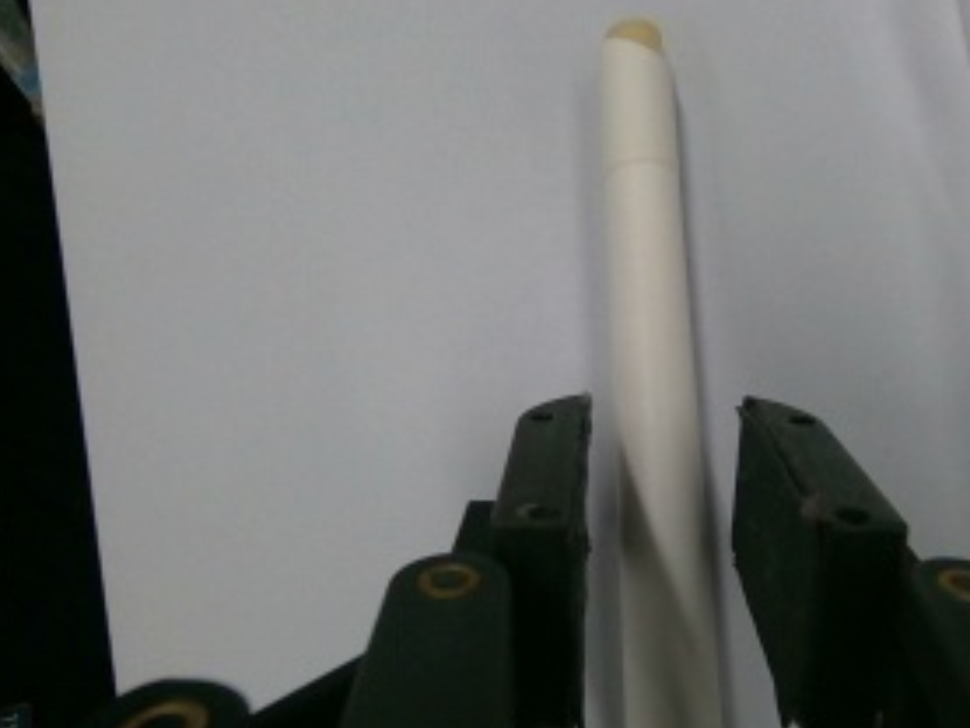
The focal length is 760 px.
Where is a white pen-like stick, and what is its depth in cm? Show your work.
Location: (656, 386)
Opposite edges: (613, 423), (701, 418)
Apparent span = sqrt((701 - 613)^2 + (423 - 418)^2) = 88 px
Real span: about 1.3 cm
Distance = focal length * real span / apparent span = 760 * 1.3 / 88 = 11.2 cm
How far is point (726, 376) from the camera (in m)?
0.12
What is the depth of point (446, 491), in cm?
12.1
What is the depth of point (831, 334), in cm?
12.3
